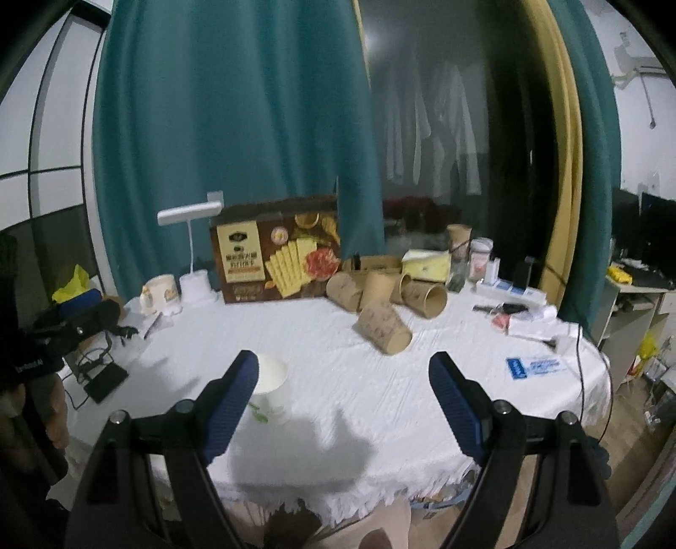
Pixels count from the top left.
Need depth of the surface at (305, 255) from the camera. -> about 62.1 cm
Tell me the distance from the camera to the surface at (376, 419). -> about 30.6 cm
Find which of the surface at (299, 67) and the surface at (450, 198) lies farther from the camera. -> the surface at (450, 198)
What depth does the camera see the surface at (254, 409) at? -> about 27.8 cm
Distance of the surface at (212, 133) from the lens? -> about 56.5 cm
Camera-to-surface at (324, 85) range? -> about 52.7 cm
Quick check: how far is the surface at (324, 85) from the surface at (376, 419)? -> about 72.7 cm
